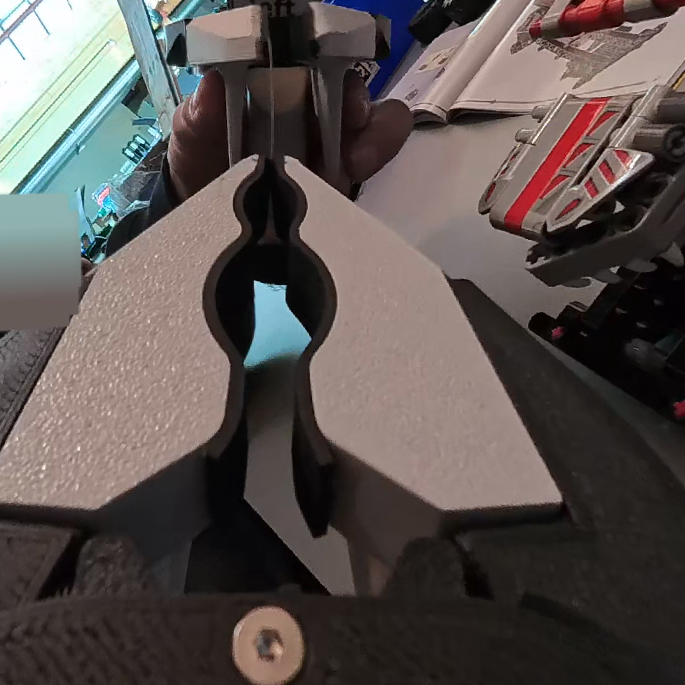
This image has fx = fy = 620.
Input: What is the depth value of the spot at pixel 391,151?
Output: 251 mm
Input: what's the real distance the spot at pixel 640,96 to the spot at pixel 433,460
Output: 106 mm
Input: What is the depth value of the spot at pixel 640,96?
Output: 135 mm
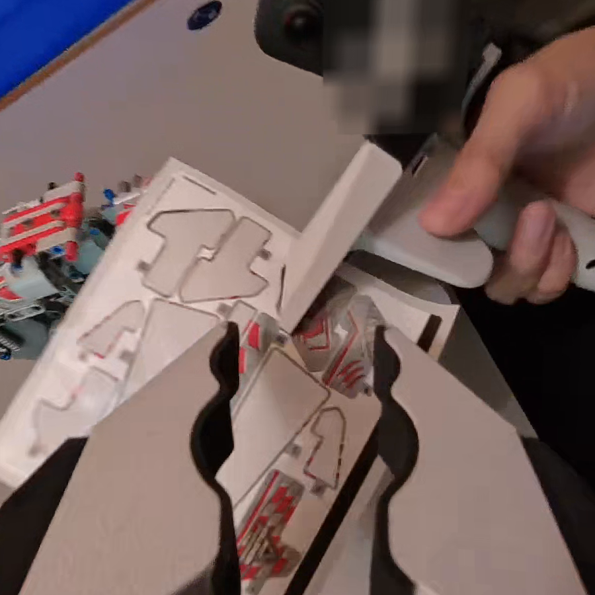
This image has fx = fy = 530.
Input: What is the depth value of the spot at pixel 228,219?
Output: 181 mm
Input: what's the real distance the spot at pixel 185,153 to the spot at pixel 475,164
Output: 280 mm
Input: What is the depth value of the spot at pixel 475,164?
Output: 183 mm
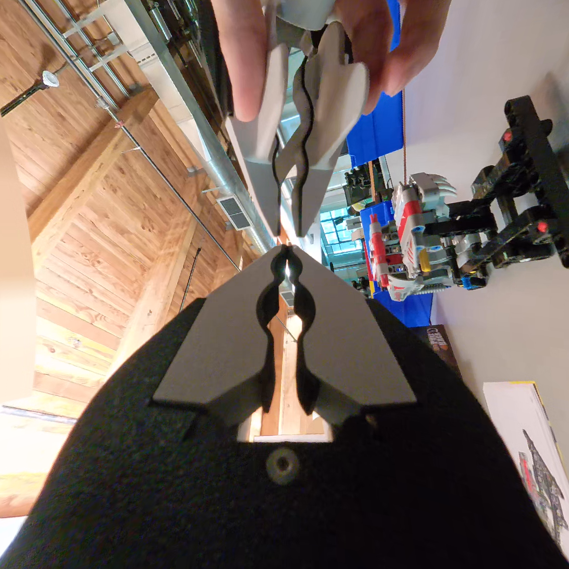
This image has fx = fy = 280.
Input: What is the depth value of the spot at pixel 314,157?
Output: 143 mm
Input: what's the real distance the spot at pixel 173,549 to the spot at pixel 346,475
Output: 29 mm
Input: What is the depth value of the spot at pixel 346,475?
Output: 50 mm
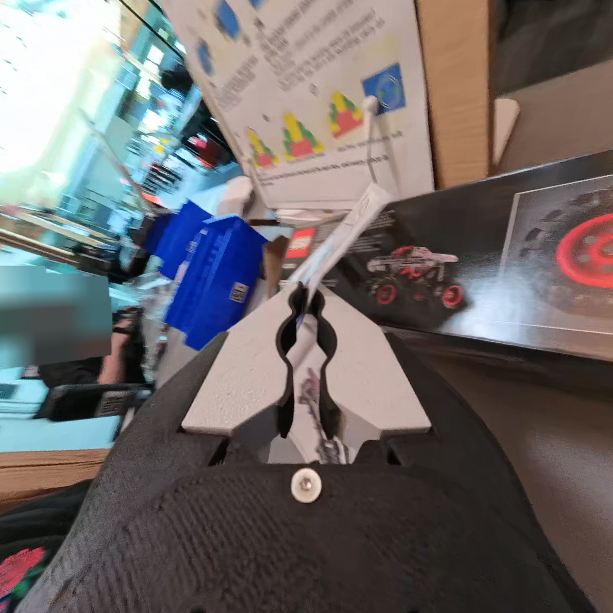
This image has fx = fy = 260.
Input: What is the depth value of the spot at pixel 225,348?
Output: 87 mm
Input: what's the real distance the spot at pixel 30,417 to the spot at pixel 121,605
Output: 4760 mm
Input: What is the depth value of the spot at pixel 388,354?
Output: 85 mm
